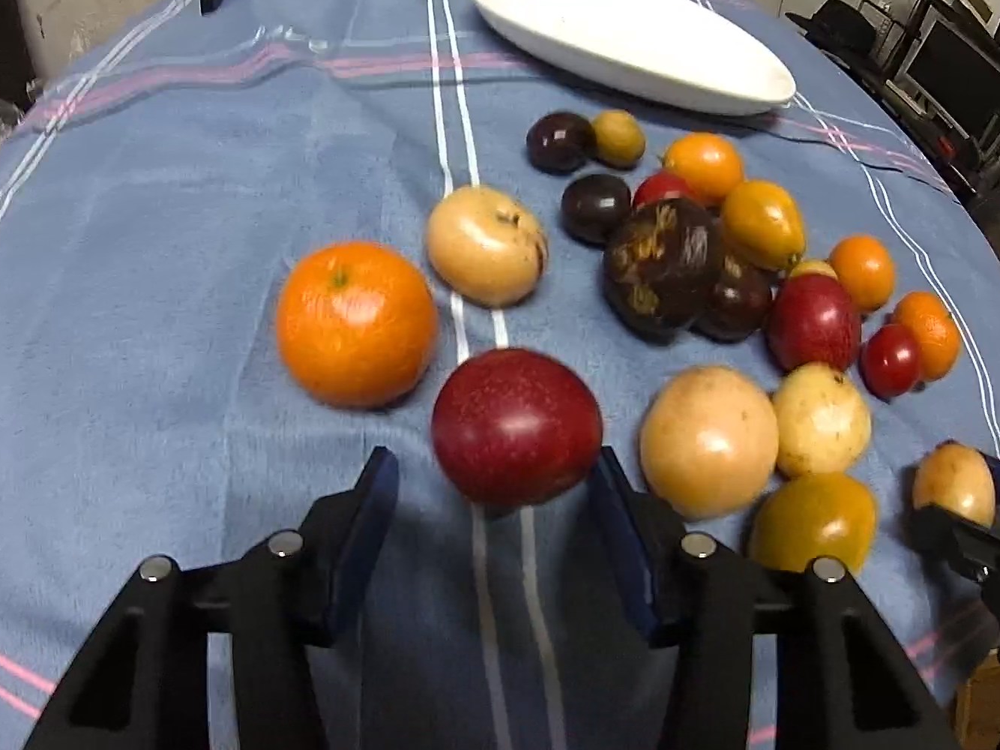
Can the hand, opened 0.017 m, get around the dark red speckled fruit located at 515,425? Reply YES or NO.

NO

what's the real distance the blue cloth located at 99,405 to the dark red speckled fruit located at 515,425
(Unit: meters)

0.142

